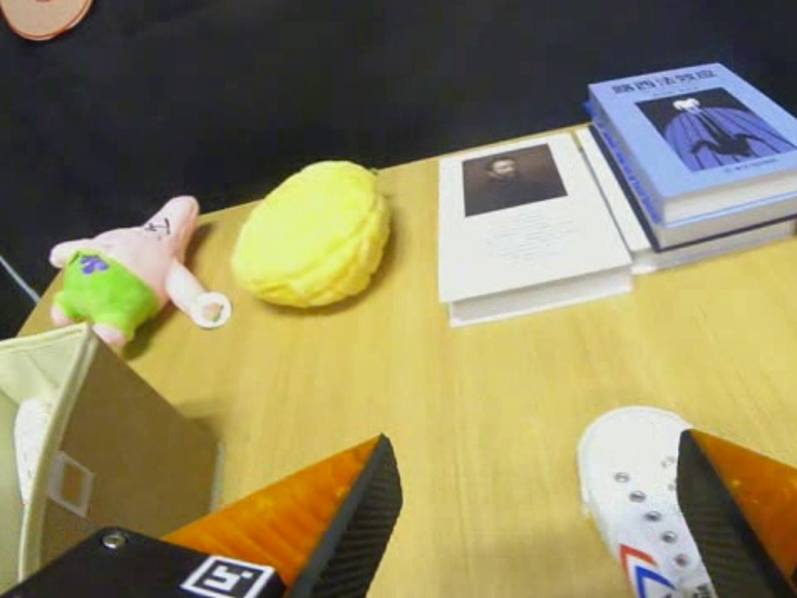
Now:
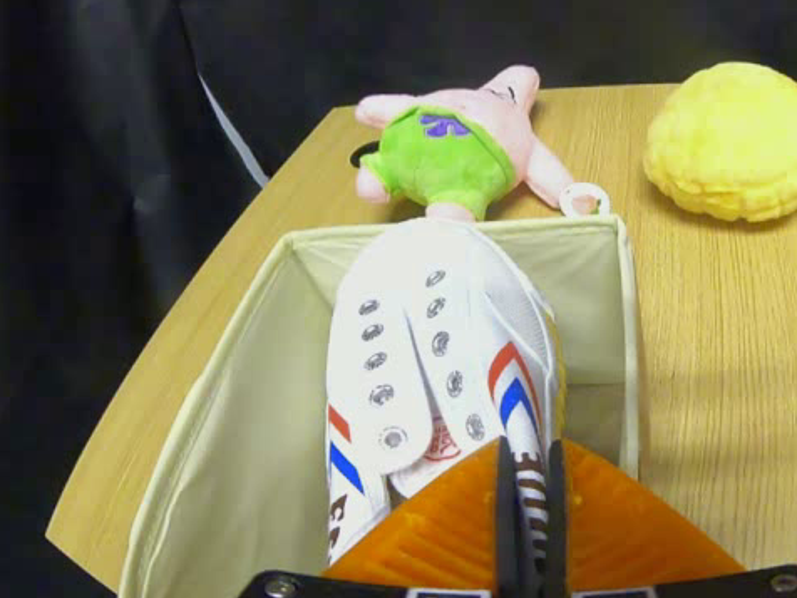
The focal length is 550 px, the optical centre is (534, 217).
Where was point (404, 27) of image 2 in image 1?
[116, 165]
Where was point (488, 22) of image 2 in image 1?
[187, 151]
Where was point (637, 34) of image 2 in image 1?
[290, 141]
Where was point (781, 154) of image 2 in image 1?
[313, 244]
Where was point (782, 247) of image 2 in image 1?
[353, 322]
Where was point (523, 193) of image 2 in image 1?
[172, 307]
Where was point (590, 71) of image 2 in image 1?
[263, 181]
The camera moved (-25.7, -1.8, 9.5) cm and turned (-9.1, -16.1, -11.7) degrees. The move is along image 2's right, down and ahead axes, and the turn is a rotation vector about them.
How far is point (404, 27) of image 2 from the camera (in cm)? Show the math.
Match in image 1: (116, 165)
Lens distortion: too large to triangulate
Depth: about 83.8 cm
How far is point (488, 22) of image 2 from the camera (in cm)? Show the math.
Match in image 1: (187, 151)
Lens distortion: too large to triangulate
Depth: about 80.2 cm
